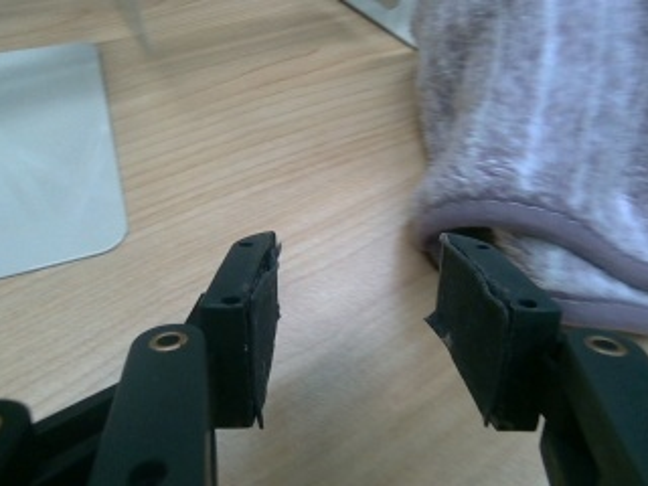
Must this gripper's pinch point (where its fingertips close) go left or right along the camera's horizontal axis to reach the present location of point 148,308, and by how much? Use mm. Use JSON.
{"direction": "left", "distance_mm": 60}

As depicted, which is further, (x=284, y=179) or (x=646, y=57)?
(x=284, y=179)

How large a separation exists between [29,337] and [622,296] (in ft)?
0.56

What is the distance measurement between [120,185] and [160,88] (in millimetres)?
64

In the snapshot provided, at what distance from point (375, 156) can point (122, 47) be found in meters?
0.14

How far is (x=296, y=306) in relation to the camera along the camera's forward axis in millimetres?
135

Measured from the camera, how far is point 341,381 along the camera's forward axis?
0.12m

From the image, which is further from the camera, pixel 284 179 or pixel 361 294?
pixel 284 179

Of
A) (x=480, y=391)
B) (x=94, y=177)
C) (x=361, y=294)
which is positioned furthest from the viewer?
(x=94, y=177)

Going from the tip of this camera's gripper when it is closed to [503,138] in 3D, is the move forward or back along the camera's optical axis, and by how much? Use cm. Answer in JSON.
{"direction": "forward", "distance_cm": 2.2}

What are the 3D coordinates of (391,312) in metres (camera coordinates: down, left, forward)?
(0.022, -0.021, 0.136)

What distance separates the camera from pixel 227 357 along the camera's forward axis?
7.0cm

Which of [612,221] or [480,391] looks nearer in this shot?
[480,391]

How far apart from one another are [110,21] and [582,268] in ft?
0.83

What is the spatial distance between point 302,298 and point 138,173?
0.269 feet

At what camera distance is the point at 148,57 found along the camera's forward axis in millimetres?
215

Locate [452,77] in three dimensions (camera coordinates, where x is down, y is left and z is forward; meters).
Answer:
(-0.064, -0.050, 0.172)

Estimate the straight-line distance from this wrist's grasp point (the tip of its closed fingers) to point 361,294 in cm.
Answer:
2.7

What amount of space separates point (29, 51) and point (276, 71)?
121 millimetres

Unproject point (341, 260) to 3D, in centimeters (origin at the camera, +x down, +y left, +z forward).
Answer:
(0.6, -0.6, 14.8)

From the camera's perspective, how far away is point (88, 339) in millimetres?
123

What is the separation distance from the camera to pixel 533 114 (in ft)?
0.45

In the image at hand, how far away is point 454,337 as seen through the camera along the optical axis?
93mm

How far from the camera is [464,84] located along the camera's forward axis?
0.16m

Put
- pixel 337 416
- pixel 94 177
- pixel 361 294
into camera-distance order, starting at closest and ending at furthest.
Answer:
pixel 337 416, pixel 361 294, pixel 94 177

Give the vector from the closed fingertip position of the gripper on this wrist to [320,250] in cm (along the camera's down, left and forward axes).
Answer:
(-0.5, 0.9, 3.6)

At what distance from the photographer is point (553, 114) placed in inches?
5.30
